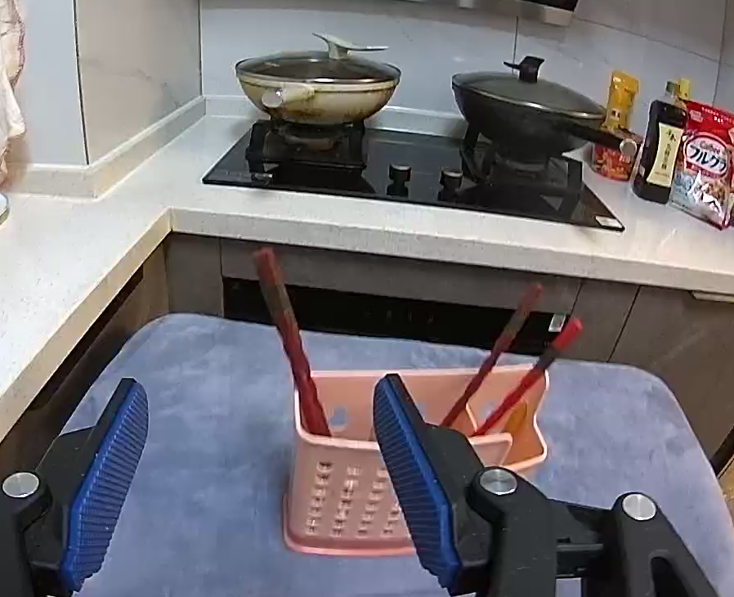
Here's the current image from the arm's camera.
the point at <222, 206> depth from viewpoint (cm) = 74.4
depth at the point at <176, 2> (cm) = 91.9
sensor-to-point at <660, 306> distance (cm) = 81.0
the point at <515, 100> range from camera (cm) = 81.9
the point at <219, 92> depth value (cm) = 119.3
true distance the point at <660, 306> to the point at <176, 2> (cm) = 116.9
